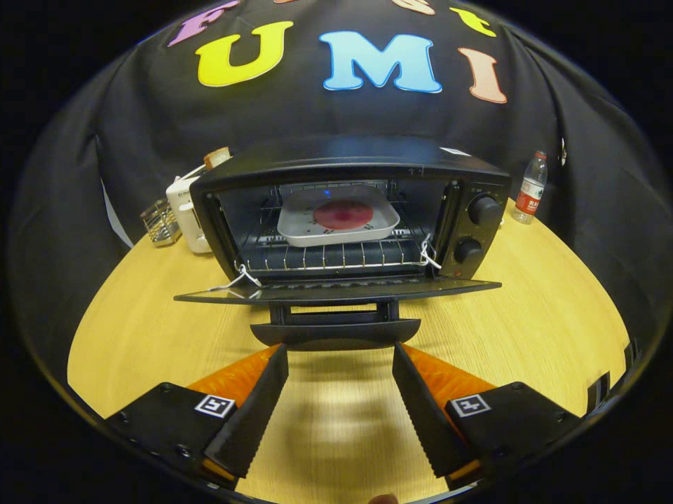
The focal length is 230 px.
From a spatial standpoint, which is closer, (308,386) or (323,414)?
(323,414)

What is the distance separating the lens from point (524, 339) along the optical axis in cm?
19.1

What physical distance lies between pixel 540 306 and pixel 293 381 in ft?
1.143

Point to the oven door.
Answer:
(339, 289)

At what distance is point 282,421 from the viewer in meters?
0.155

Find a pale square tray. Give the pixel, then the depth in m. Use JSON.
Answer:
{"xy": [338, 220], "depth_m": 0.277}

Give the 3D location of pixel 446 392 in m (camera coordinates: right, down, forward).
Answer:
(0.049, 0.072, 0.076)

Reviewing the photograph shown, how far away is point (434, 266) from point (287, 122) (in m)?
0.626

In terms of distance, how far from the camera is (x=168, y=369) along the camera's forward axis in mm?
190

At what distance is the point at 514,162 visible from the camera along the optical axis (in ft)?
2.001

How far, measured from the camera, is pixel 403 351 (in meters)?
0.125

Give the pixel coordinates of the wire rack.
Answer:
[332,257]

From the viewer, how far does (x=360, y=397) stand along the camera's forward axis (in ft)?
0.569

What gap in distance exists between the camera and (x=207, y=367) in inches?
7.89

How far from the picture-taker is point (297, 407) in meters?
0.169

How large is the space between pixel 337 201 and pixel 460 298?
0.228 metres

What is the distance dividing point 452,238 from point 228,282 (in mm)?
303

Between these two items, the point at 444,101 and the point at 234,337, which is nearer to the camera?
the point at 234,337

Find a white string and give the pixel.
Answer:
(244, 271)

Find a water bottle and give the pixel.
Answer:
(530, 187)

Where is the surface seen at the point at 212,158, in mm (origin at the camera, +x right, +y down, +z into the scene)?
(-255, -223, 387)

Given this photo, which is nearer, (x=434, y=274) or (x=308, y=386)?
(x=308, y=386)

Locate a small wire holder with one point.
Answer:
[160, 222]
